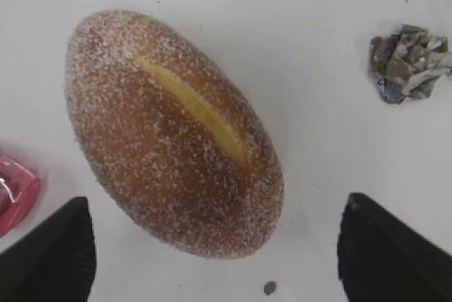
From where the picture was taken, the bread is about 0.14 m away.
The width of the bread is 0.06 m.
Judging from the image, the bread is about 0.11 m long.
